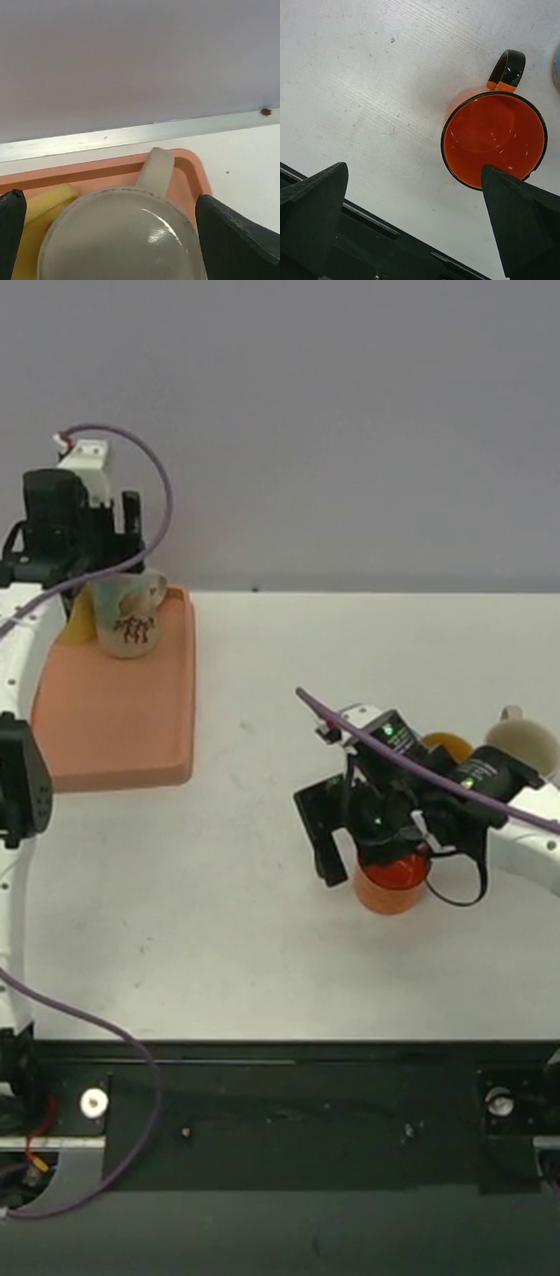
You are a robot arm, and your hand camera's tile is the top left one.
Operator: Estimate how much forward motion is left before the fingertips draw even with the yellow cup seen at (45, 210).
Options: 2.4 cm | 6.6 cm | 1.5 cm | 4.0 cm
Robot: 4.0 cm
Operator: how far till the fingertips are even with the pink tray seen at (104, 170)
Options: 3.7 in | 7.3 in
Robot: 3.7 in
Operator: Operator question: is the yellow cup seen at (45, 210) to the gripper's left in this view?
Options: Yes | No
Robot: Yes
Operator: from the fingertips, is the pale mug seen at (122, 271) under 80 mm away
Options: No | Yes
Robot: Yes
